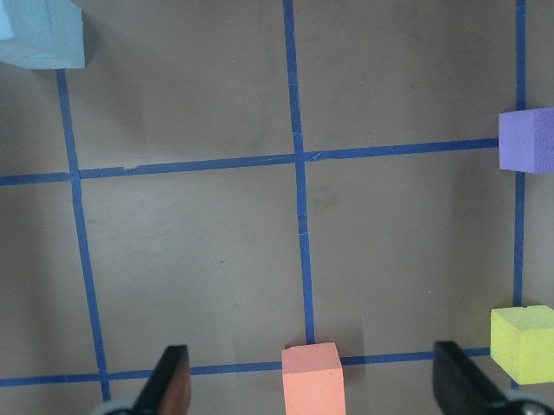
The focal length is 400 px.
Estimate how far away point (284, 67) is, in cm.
41.8
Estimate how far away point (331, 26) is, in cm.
41.2
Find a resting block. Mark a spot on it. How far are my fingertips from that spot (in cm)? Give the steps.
Where the fingertips would meet: pixel (308, 352), depth ≈ 16.0 cm
Resting block: pixel (522, 332), depth ≈ 40.2 cm
Forward = object depth − fingertip depth = 40.2 − 16.0 = 24.2 cm
Right of the fingertips ≈ 23.2 cm
Down from the fingertips ≈ 6.8 cm
Straight-line distance = √(forward² + right² + down²) = √(24.2² + 23.2² + 6.8²) = 34.2 cm
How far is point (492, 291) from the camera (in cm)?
45.4
